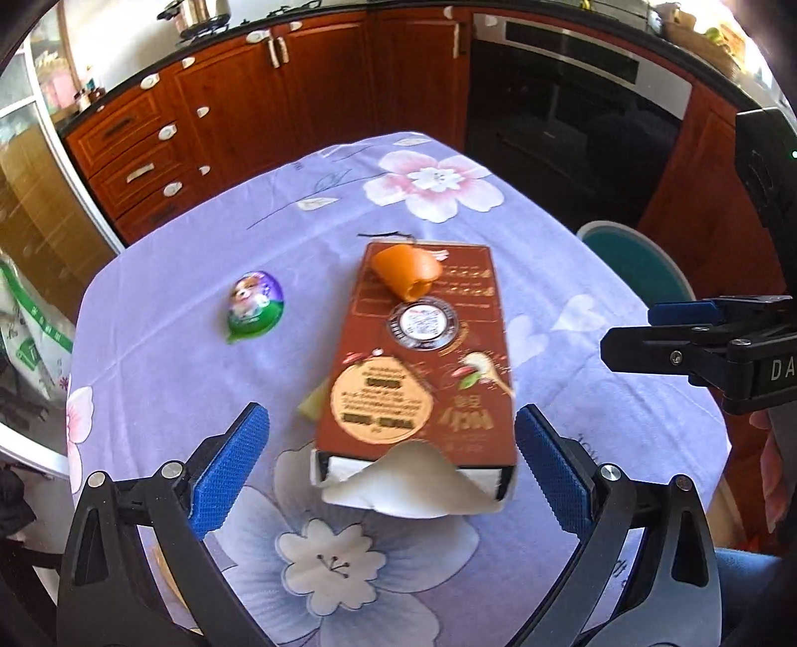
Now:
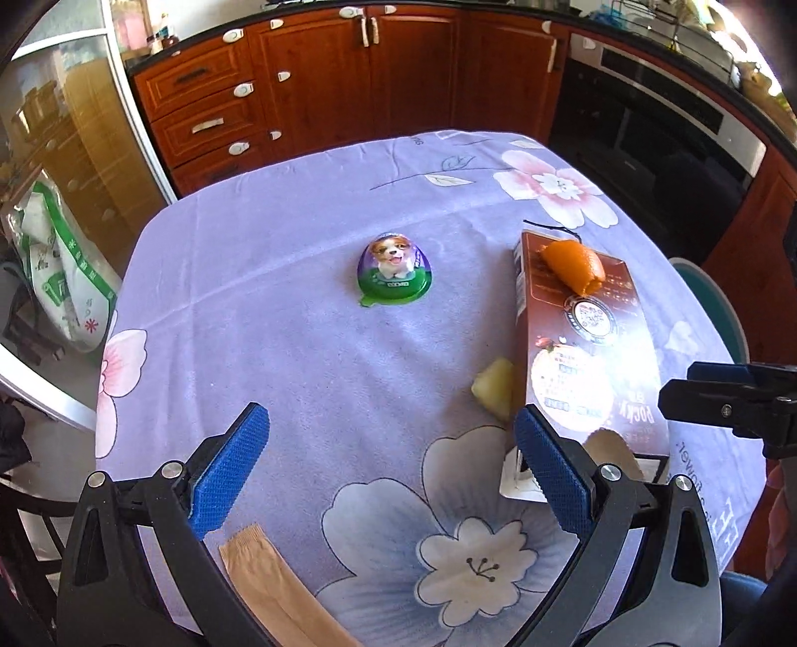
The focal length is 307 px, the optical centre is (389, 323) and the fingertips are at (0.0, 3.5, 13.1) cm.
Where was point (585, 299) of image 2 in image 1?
[418, 303]
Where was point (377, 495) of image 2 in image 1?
[241, 499]
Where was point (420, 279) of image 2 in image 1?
[272, 311]
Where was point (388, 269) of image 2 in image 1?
[239, 310]
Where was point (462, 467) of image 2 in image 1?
[303, 475]
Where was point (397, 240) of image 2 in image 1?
[248, 280]
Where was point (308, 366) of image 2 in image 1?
[192, 401]
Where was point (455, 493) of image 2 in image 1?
[299, 497]
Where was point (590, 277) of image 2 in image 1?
[412, 281]
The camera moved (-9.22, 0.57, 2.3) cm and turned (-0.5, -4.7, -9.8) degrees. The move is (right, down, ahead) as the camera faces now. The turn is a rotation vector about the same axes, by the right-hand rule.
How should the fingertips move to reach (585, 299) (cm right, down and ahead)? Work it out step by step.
In image 1: (418, 303)
Lens distortion: too large to triangulate
Depth by eye ≈ 17.2 cm
Right of the camera ≈ 12.9 cm
Down from the camera ≈ -1.6 cm
From the fingertips = (right, down, depth) − fingertips = (12.9, -1.6, 17.2) − (0.0, 3.5, 13.1) = (12.9, -5.1, 4.1) cm
Would closing now pinch that exact spot? no
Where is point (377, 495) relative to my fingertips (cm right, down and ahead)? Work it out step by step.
In image 1: (241, 499)
Lens distortion: too large to triangulate
Depth by eye ≈ 14.1 cm
Right of the camera ≈ -0.6 cm
Down from the camera ≈ 9.0 cm
From the fingertips = (right, down, depth) − fingertips = (-0.6, 9.0, 14.1) − (0.0, 3.5, 13.1) = (-0.6, 5.5, 1.0) cm
Would closing now pinch that exact spot? no
